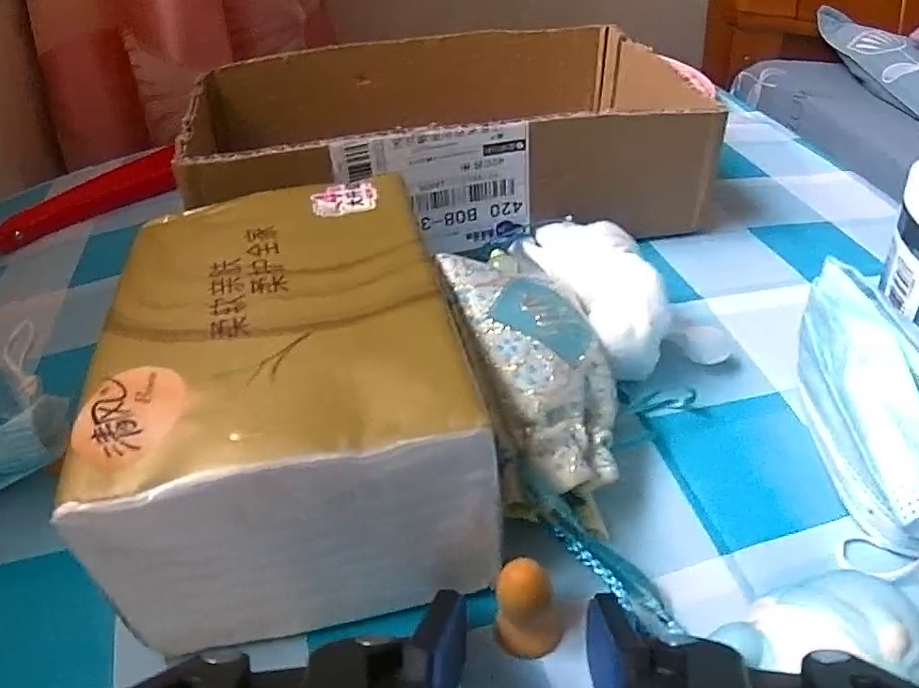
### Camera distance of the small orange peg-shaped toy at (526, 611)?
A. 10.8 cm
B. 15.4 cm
B

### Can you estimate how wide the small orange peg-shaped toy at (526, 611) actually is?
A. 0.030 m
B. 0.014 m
B

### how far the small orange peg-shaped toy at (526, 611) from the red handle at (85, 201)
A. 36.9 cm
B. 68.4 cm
A

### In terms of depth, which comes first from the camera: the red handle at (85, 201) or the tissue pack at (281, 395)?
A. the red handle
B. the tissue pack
B

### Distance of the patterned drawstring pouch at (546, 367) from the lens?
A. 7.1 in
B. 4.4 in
A

